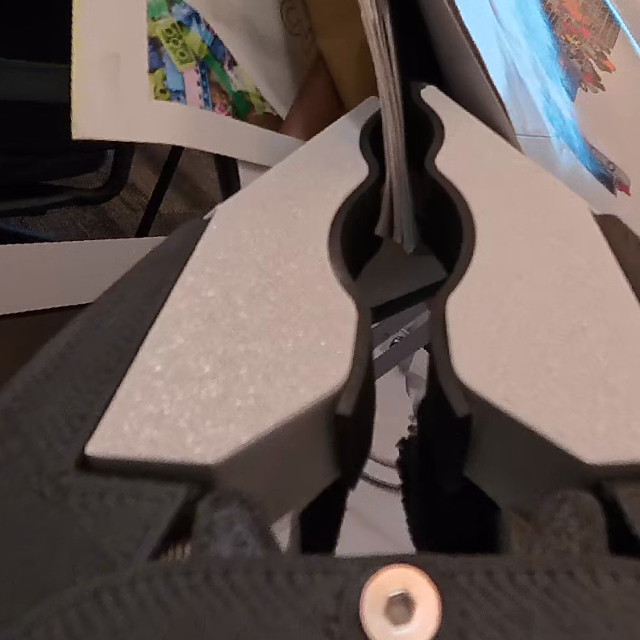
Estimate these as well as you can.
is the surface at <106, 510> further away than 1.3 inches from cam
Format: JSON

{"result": true}

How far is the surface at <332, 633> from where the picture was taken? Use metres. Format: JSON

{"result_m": 0.055}

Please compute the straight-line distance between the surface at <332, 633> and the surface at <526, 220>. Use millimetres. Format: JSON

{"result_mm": 58}

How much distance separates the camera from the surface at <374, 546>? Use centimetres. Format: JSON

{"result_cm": 34.8}

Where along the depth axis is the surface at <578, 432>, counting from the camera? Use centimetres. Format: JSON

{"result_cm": 6.8}

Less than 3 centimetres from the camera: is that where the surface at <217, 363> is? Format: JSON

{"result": false}

